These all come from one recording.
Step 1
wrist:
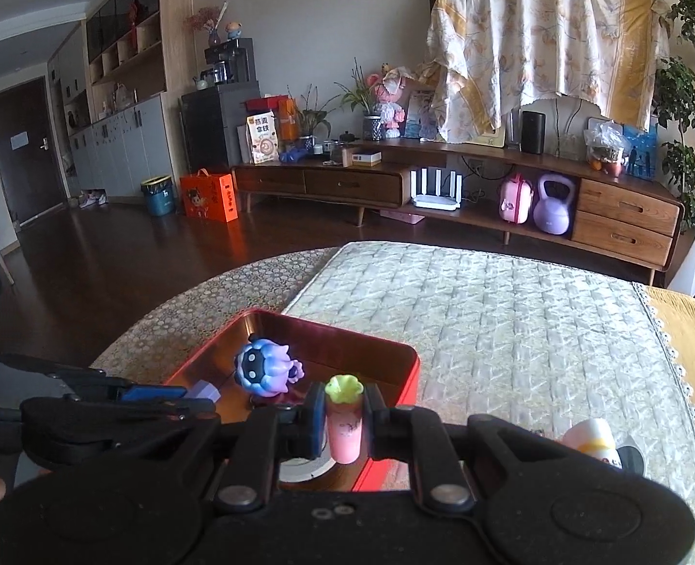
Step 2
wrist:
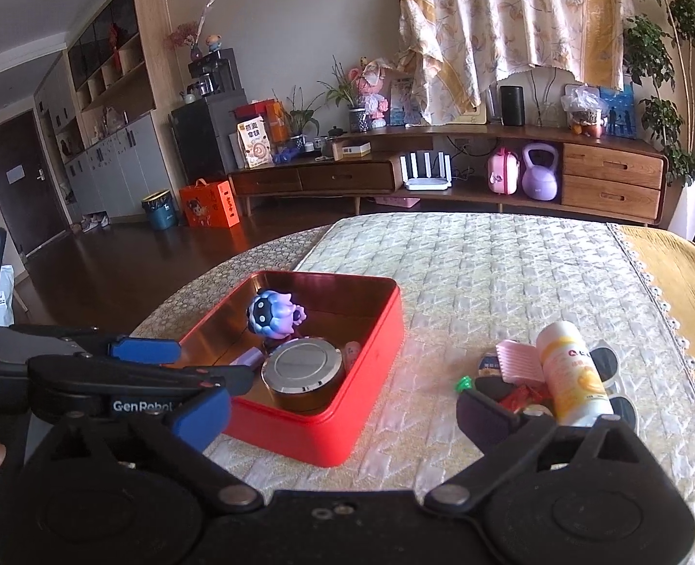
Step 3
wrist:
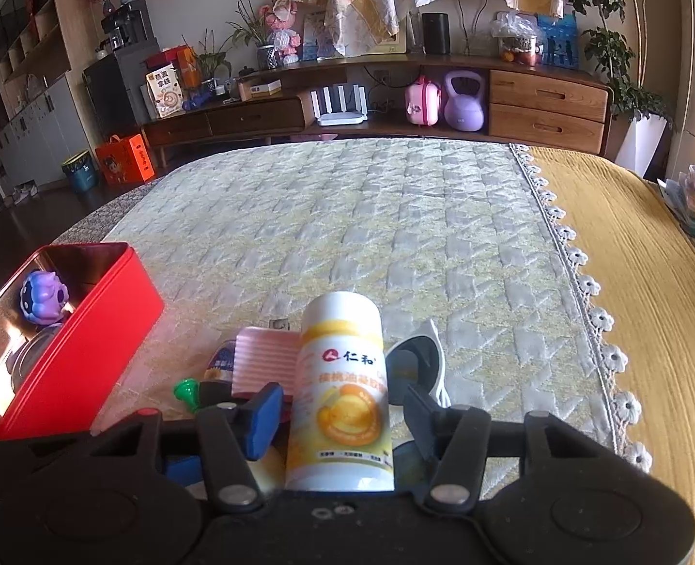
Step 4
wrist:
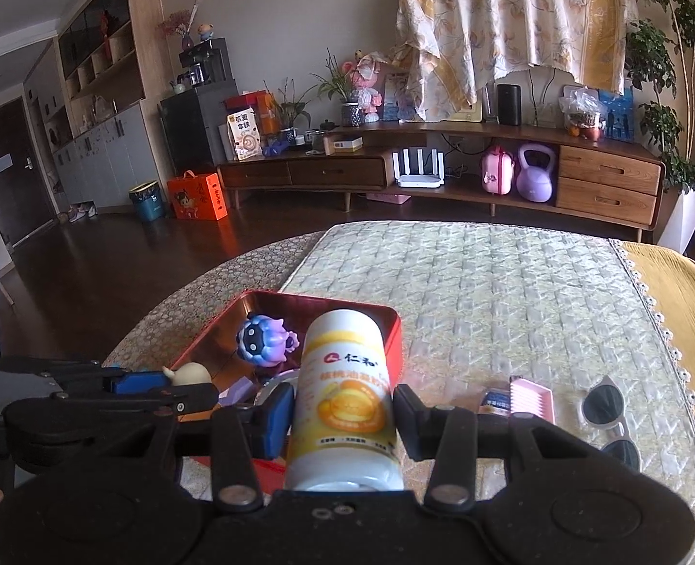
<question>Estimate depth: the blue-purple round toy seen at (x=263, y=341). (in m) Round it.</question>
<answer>0.3 metres</answer>
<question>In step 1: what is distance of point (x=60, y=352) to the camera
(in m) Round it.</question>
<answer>1.2 metres</answer>
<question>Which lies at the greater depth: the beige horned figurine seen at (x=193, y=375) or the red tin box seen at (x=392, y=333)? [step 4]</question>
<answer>the red tin box</answer>
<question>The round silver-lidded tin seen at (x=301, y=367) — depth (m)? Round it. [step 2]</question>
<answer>0.3 metres</answer>
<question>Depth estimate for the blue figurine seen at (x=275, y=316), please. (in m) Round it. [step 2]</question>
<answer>0.4 metres</answer>
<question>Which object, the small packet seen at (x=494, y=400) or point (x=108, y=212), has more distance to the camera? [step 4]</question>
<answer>point (x=108, y=212)</answer>
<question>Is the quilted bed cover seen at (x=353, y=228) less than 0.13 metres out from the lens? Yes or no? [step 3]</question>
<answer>no</answer>
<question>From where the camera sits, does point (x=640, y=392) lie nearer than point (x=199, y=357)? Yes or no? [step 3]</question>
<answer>yes</answer>
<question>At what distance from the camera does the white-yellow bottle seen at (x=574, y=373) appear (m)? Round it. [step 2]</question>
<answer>0.2 metres</answer>
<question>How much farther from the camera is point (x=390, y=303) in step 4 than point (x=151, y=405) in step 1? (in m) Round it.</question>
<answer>0.3 metres</answer>
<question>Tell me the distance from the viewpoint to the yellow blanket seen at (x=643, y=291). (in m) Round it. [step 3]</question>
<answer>0.2 metres</answer>
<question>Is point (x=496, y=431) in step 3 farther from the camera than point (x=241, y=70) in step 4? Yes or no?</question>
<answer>no</answer>
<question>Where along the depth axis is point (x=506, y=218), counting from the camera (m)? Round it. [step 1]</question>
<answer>1.5 metres</answer>
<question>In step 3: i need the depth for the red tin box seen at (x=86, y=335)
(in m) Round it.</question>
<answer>0.2 metres</answer>
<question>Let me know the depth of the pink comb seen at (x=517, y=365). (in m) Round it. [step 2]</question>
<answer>0.3 metres</answer>
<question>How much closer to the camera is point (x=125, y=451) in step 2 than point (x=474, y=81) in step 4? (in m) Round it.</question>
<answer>1.4 metres</answer>
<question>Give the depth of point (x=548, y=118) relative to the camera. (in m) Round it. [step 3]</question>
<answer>1.2 metres</answer>
